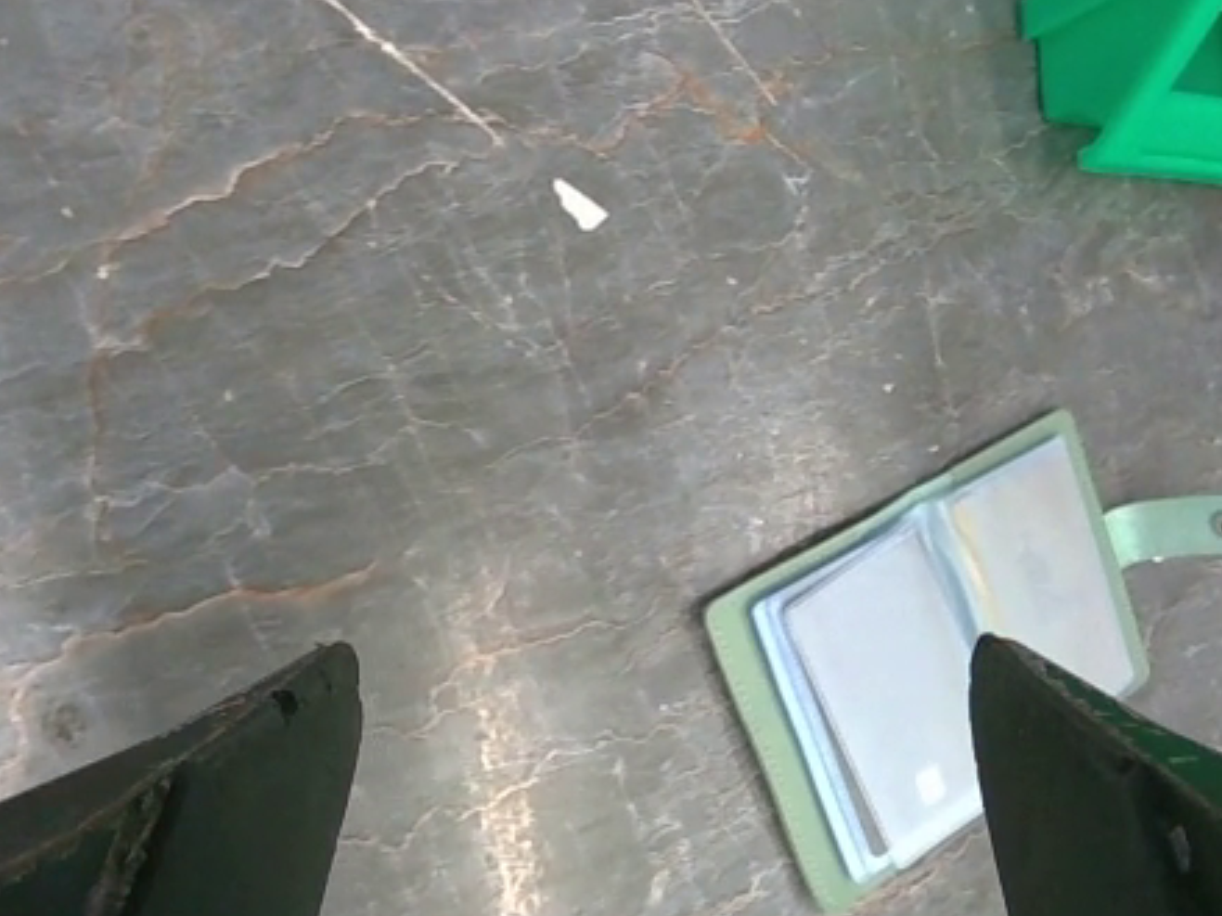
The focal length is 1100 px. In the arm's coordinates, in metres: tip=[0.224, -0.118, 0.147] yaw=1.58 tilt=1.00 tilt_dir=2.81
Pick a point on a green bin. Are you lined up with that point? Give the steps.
Green bin: at (1170, 51)
Going straight down, the gripper lands at: (413, 627)
Offset right in the image: about 0.207 m
Offset up in the image: about 0.167 m
Image right, in the arm's axes = (cos(yaw), sin(yaw)) = (cos(1.58), sin(1.58)) = (-0.009, 1.000)
Image up, in the arm's axes = (-sin(yaw), cos(yaw)) = (-1.000, -0.009)
Move = offset right * image right + offset up * image up = 0.207 * (-0.009, 1.000) + 0.167 * (-1.000, -0.009) = (-0.169, 0.205) m
Goal = tip + move = (0.224, -0.118) + (-0.169, 0.205) = (0.055, 0.087) m
Distance to move = sqrt((-0.169)^2 + 0.205^2) = 0.266 m
Lined up (within 0.02 m)? 0.266 >= 0.02, so no
